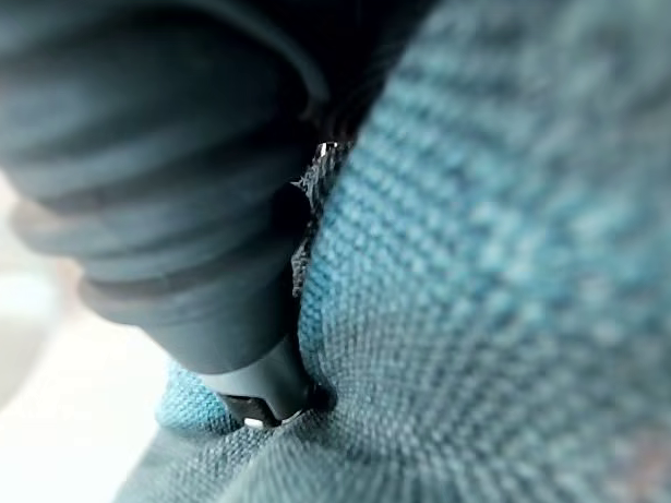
How much is the distance from the surface at (463, 28) to the blue cloth at (511, 298)?
Options: 2.0 inches | 3.8 inches | 1.0 inches
1.0 inches

Compute the norm of the vector from the surface at (142, 119) to the surface at (668, 28).
Options: 3.4 inches | 1.0 inches | 1.8 inches | 6.3 inches
1.8 inches

Length of the straight line joining the surface at (519, 444) and the surface at (154, 238)?
Options: 1.9 inches | 2.9 inches | 4.5 inches
1.9 inches

